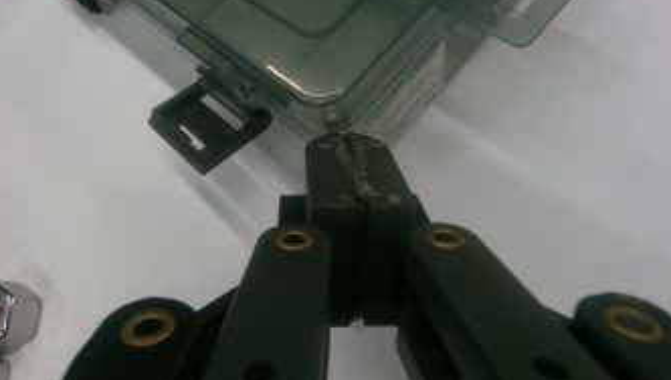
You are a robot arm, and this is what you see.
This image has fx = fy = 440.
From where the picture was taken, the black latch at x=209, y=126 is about 12 cm away.
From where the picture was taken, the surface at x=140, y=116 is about 16 cm away.
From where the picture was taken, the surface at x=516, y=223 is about 12 cm away.
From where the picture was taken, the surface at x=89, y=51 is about 18 cm away.
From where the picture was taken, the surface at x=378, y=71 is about 10 cm away.
